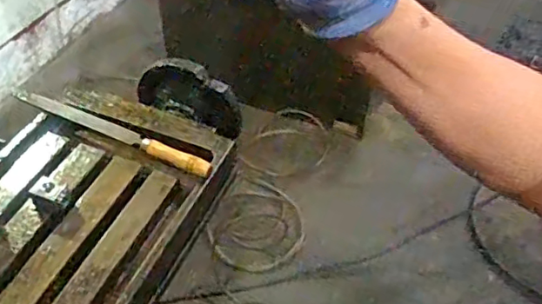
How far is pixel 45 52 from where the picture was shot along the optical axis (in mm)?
2180

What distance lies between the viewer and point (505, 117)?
0.369 meters

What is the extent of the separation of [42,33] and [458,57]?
2.090 meters

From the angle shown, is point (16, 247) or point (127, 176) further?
point (127, 176)

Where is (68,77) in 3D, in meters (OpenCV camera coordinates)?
(-0.863, -0.317, 2.312)

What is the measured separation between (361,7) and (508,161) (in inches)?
6.04

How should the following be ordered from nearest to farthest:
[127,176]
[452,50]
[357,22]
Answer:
[357,22]
[452,50]
[127,176]

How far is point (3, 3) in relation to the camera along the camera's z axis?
6.277 ft

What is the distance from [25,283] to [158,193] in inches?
6.28

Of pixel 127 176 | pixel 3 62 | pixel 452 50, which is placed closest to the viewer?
pixel 452 50

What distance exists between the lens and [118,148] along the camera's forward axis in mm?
665

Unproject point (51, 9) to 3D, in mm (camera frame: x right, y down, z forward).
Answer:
(-863, -562, 2125)

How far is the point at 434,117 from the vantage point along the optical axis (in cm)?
36.6

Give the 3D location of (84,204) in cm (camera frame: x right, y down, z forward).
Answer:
(-19.3, 5.5, 56.7)

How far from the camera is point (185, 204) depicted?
585 mm

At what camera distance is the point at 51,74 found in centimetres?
224.4

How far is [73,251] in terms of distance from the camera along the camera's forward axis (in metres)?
0.537

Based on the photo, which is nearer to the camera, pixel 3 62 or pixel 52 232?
pixel 52 232

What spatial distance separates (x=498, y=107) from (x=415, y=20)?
0.087 m

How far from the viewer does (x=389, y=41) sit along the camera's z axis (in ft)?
1.065

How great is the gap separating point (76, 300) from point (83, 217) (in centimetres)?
9.3

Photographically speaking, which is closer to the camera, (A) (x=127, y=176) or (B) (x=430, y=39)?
(B) (x=430, y=39)

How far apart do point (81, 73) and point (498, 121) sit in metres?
2.228
